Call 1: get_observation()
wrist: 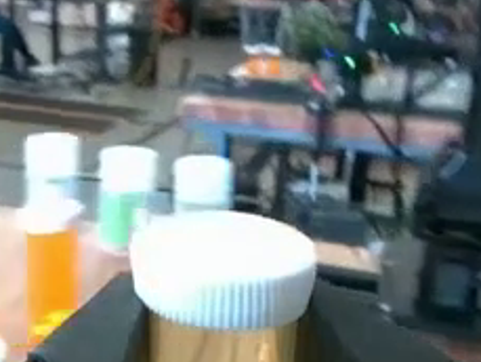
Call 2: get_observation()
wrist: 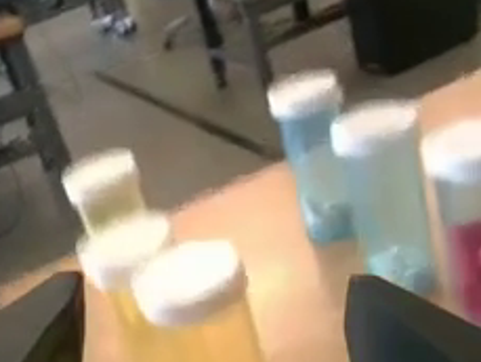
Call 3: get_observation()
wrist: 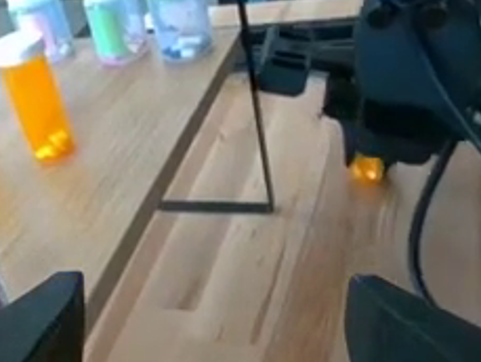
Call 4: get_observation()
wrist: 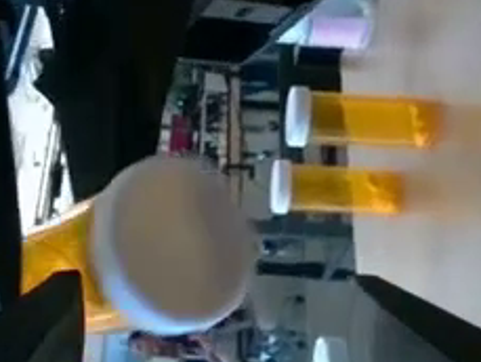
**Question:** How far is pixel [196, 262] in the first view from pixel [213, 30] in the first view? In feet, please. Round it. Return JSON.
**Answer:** {"answer_ft": 18}

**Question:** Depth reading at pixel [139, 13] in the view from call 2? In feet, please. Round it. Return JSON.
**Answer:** {"answer_ft": 15}

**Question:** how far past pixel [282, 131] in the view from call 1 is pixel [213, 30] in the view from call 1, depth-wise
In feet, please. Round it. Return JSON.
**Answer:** {"answer_ft": 13}

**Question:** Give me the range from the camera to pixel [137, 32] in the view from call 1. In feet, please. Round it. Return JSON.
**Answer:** {"answer_ft": 18}

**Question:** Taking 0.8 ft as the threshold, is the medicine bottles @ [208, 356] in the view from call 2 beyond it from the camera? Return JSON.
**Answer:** {"answer": false}

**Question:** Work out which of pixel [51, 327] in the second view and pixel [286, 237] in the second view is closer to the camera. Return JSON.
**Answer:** {"answer": "pixel [51, 327] in the second view"}

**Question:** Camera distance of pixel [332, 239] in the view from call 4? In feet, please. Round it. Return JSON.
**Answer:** {"answer_ft": 12}

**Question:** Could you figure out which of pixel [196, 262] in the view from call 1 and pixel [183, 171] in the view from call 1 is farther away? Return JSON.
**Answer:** {"answer": "pixel [183, 171] in the view from call 1"}

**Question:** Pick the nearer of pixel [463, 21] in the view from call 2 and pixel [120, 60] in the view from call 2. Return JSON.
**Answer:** {"answer": "pixel [463, 21] in the view from call 2"}

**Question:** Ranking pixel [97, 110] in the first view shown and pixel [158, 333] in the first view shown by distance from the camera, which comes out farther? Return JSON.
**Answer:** {"answer": "pixel [97, 110] in the first view shown"}

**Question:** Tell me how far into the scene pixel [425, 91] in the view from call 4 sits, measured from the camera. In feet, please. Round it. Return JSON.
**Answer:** {"answer_ft": 1}

